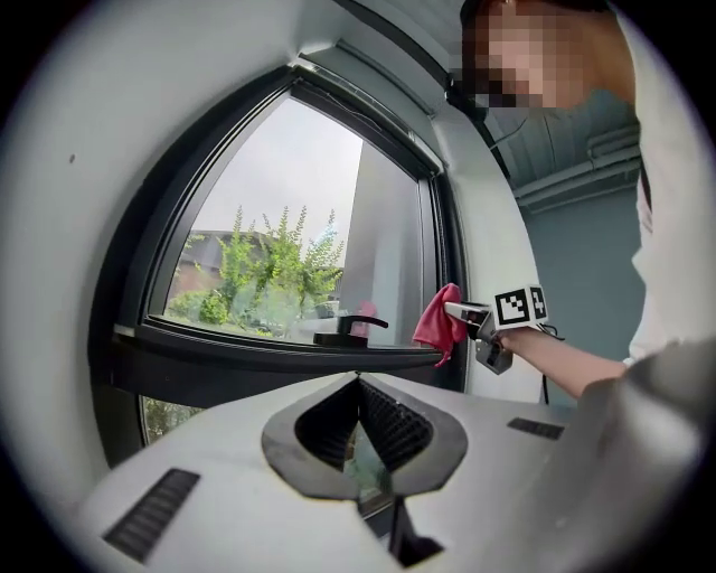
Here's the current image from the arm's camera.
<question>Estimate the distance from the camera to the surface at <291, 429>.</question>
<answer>4.0 cm</answer>
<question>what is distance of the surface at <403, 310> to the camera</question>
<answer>57.3 cm</answer>
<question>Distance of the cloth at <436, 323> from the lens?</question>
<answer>35.7 cm</answer>
